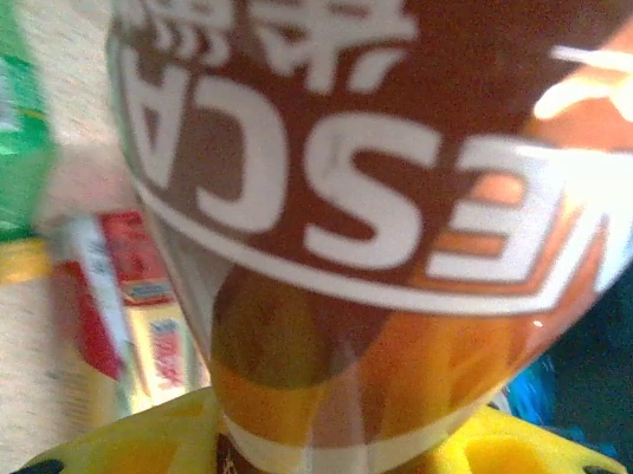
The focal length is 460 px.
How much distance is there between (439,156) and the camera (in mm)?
41

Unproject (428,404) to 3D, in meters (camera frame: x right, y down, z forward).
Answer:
(0.012, 0.019, 0.051)

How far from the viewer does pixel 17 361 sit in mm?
229

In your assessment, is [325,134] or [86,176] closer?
[325,134]

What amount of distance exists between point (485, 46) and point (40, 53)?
288mm

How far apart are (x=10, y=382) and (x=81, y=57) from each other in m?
0.187

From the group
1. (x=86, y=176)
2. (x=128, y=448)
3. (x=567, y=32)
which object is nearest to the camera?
(x=567, y=32)

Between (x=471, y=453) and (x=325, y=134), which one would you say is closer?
(x=325, y=134)

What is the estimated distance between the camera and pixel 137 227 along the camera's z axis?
219 millimetres

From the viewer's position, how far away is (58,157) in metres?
0.257

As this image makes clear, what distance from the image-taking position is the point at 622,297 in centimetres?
62.6

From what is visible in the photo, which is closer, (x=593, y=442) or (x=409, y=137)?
(x=409, y=137)

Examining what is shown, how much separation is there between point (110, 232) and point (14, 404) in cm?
10.5

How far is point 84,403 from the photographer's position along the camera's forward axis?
211 millimetres

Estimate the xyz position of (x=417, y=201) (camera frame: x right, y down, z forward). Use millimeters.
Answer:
(9, -3, 43)

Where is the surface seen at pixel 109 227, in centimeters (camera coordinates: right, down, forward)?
(-9.5, -0.4, 21.0)

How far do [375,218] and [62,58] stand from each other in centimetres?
28.7

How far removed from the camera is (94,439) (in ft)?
0.218

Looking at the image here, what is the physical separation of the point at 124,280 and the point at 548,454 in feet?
0.625

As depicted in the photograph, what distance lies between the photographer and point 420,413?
51mm

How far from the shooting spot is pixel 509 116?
41mm

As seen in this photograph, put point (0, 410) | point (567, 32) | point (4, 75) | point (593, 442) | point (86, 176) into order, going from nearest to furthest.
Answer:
point (567, 32)
point (4, 75)
point (0, 410)
point (86, 176)
point (593, 442)
